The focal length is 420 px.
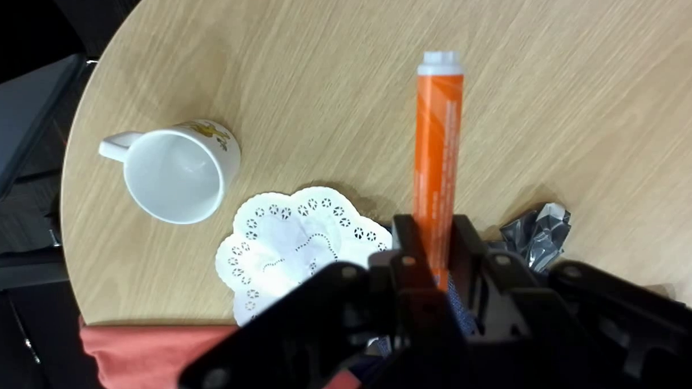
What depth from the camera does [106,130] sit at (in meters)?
0.476

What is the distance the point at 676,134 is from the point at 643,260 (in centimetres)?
15.8

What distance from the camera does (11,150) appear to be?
780 millimetres

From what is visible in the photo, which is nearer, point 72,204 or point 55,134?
point 72,204

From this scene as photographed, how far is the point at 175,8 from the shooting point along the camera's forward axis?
1.385 feet

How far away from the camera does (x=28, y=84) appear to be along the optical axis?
0.730 metres

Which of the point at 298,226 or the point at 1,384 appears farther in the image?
the point at 1,384

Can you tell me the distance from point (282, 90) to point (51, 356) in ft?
3.361

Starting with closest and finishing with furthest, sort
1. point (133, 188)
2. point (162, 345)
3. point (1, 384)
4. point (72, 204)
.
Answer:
point (133, 188) < point (72, 204) < point (162, 345) < point (1, 384)

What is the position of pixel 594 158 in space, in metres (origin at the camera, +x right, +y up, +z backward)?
(0.274, 0.040, -0.458)

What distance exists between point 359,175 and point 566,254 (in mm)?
273

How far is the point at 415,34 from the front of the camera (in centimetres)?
41.8

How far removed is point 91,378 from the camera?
106.6cm

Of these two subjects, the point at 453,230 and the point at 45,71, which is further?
the point at 45,71

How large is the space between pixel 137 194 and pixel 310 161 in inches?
7.01

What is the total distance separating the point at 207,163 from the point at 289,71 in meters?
0.137

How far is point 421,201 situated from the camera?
0.490ft

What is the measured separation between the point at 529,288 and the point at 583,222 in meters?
0.448

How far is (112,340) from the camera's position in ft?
1.963

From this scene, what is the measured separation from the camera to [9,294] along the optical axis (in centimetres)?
96.7

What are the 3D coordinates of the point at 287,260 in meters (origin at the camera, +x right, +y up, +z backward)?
(-0.070, -0.080, -0.504)

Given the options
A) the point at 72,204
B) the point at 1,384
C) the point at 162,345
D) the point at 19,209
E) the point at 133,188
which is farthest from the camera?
the point at 19,209

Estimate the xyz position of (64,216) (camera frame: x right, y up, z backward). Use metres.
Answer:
(-0.348, -0.027, -0.525)
